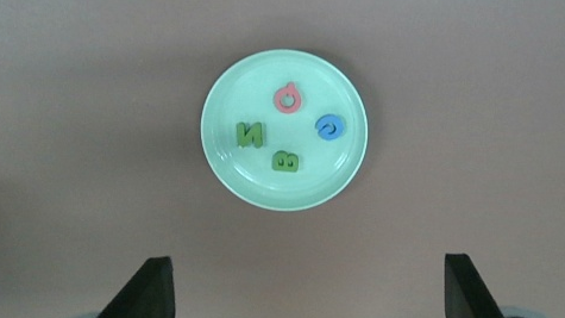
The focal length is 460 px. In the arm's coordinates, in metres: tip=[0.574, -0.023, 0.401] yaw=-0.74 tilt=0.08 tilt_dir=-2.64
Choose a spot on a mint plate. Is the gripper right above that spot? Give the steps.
Mint plate: pixel (333, 167)
Going straight down, the gripper lands at: (335, 83)
Error right in the picture: about -0.004 m
Error up in the picture: about -0.104 m
Picture right, in the arm's axes = (cos(yaw), sin(yaw)) = (cos(-0.74), sin(-0.74)) = (0.738, -0.674)
Picture up, in the arm's axes = (-sin(yaw), cos(yaw)) = (0.674, 0.738)
Move = error right * picture right + error up * picture up = -0.004 * (0.738, -0.674) + (-0.104) * (0.674, 0.738) = (-0.073, -0.074) m
New position = tip + move = (0.574, -0.023) + (-0.073, -0.074) = (0.501, -0.097) m
Distance to move = sqrt((-0.073)^2 + (-0.074)^2) = 0.104 m
Lined up (within 0.02 m)? 0.104 >= 0.02, so no
